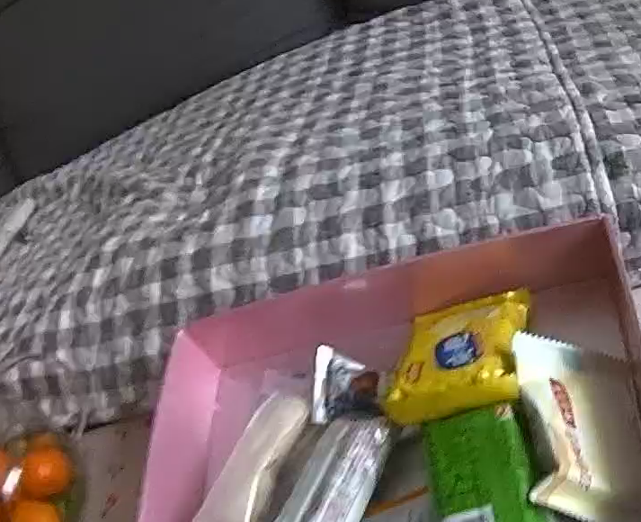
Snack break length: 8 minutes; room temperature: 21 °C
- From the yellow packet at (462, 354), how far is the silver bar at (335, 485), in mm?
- 81 millimeters
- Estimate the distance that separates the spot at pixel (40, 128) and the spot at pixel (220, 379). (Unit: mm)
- 708 millimeters
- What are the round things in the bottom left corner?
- Orange fruits, probably mandarins
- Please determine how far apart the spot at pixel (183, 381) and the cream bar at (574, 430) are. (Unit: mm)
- 227 millimeters
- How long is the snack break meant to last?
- 8 minutes
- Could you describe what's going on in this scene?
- An open pink box holding several wrapped snacks sits in front of a surface covered with a grey and white checked quilted cloth. Some orange fruit is partly visible off to one side, and there is a dark surface behind the cloth.
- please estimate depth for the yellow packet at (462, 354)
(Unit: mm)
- 292 millimeters
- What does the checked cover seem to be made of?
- Quilted fabric
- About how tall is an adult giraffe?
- An adult giraffe usually stands around 4.5 to 5.5 metres tall.
